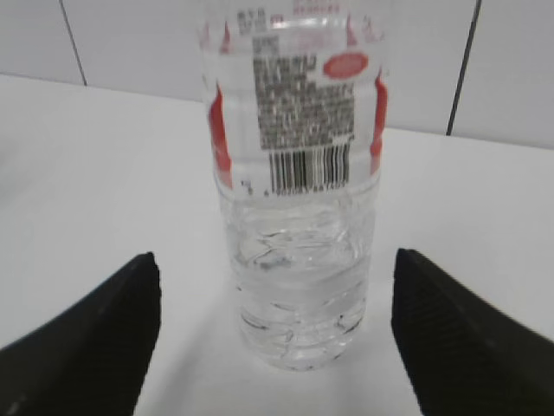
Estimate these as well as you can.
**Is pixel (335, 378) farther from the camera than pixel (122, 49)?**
no

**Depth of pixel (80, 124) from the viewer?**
0.422 m

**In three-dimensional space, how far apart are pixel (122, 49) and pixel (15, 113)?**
0.129 m

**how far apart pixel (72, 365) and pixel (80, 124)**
0.397 m

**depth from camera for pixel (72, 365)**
0.072 m

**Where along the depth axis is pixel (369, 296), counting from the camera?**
0.231 m

